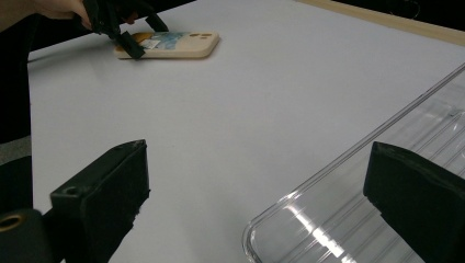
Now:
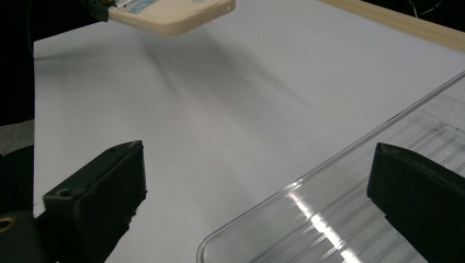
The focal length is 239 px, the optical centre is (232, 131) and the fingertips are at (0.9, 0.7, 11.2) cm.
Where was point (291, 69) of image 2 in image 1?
[292, 69]
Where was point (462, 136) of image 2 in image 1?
out of view
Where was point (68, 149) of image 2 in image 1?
[68, 153]
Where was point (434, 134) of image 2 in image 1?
[450, 119]
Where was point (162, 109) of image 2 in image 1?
[165, 111]
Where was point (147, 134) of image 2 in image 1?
[148, 136]
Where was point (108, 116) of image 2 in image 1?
[107, 119]
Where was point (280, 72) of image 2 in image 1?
[281, 73]
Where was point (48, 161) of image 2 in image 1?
[47, 166]
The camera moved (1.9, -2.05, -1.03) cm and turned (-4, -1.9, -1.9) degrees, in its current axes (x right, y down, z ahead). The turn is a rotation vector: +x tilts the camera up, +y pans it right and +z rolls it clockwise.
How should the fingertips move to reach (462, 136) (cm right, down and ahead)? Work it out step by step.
In image 1: out of view, so can't triangulate
Estimated depth: about 21.0 cm
Right of the camera: about 20.4 cm
Down from the camera: about 0.5 cm
Offset = (right, down, depth) - fingertips = (20.4, 0.5, 21.0) - (0.9, 0.7, 11.2) = (19.5, -0.2, 9.8) cm
Is that point where the fingertips would close? no
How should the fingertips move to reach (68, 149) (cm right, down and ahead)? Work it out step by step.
In image 1: (68, 153)
Lens distortion: small
Without the rotation = (68, 153) rotated by (4, 1.9, 1.9) degrees = (80, 131)
Disparity in y = 131 - 149 = -18 px
Pixels from centre = 131 - 131 = 0 px
Depth = (focal length * move down - pixels from centre * move ahead) / disparity = (239 * (-2.05) - 0 * (-1.03)) / (-18) = (-489.95 - 0) / (-18) = -489.95 / (-18) = 27.2 cm
Right of the camera = (x - centre x) * depth / focal length = (68 - 232) * 27.2 / 239 = -18.7 cm
Down from the camera = (y - centre y) * depth / focal length = (149 - 131) * 27.2 / 239 = 2.0 cm
Offset = (right, down, depth) - fingertips = (-18.7, 2.0, 27.2) - (0.9, 0.7, 11.2) = (-19.6, 1.3, 16.0) cm
Is that point where the fingertips would close? no
